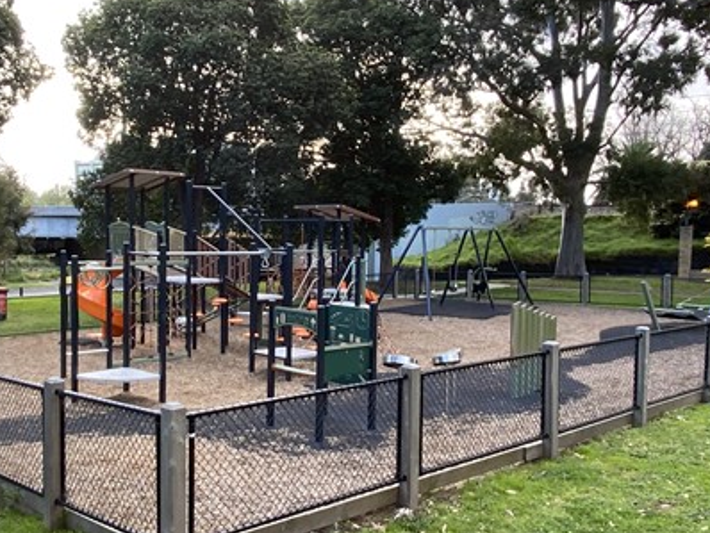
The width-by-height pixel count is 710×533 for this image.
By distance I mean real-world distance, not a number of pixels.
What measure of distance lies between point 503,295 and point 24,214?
29.2 metres

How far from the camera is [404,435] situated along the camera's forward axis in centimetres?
612

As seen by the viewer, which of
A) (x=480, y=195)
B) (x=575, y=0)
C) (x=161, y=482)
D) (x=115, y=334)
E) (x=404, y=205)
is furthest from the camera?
(x=480, y=195)

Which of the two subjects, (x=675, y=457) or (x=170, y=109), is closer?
(x=675, y=457)

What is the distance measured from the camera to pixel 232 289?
1542 centimetres

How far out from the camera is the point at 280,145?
944 inches

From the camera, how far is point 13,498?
228 inches

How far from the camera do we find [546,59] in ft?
97.0

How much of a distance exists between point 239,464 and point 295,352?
4.55 metres

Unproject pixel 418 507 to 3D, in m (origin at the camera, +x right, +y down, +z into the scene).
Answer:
(0.49, 1.90, 6.04)

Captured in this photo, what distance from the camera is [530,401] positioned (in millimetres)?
7650

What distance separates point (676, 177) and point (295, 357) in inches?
1023

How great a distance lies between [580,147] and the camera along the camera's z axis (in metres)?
31.9

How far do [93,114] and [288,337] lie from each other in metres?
18.0

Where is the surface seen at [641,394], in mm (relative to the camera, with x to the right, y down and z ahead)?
(3273, 1487, 9133)

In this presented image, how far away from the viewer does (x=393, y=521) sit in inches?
225

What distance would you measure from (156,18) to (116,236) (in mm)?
11641

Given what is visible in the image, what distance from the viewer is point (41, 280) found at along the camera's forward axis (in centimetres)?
4707

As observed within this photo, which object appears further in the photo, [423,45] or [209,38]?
[423,45]

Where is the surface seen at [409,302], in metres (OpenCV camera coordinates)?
(1.87, 1.26, 27.05)

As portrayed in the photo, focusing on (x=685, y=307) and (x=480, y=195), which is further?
(x=480, y=195)

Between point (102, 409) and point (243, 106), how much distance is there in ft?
62.2

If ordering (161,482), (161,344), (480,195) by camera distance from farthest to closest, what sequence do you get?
(480,195), (161,344), (161,482)
